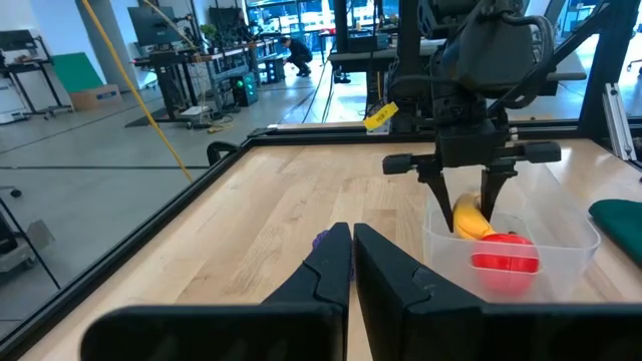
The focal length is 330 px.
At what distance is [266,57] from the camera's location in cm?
515.1

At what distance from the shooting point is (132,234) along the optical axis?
46.1 cm

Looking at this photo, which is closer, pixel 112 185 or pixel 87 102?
pixel 112 185

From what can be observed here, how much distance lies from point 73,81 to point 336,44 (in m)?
6.27

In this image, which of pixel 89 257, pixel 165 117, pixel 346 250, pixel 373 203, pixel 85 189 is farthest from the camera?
pixel 165 117

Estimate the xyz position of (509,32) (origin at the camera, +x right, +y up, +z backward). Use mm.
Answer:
(159, 130, -276)

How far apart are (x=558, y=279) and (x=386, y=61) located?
96.1 cm

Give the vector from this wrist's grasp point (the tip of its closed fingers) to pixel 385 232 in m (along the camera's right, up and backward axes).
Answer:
(0.072, -0.045, -0.323)

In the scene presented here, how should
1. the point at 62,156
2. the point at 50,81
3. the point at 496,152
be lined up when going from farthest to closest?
the point at 50,81
the point at 62,156
the point at 496,152

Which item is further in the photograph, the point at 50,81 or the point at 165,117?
the point at 50,81

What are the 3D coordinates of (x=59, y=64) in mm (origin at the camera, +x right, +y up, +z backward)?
(-4394, 1980, -5344)

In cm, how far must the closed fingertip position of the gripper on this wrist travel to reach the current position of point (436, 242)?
21.4

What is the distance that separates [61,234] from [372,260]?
2.79 meters

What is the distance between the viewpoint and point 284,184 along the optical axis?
23.38 inches

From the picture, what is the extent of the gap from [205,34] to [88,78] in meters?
2.91

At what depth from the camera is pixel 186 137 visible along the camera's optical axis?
395.6cm

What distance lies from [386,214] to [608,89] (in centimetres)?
49.8

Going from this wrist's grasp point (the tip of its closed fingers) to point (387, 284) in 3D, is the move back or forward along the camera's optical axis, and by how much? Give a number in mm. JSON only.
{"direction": "back", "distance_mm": 41}

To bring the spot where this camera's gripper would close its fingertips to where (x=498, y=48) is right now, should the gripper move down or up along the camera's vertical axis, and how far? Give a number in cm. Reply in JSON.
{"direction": "up", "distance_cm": 13.6}

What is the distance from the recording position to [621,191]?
0.46 m

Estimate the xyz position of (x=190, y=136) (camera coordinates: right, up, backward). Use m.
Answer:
(-1.642, 0.574, -3.980)

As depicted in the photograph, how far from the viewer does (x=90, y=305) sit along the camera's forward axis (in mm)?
361

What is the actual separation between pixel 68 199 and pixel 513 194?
3.28m

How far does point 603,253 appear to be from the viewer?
35.2 cm

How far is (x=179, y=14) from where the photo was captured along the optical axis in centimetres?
407.9

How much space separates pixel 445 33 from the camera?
0.33 metres

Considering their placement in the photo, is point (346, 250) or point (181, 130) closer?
point (346, 250)
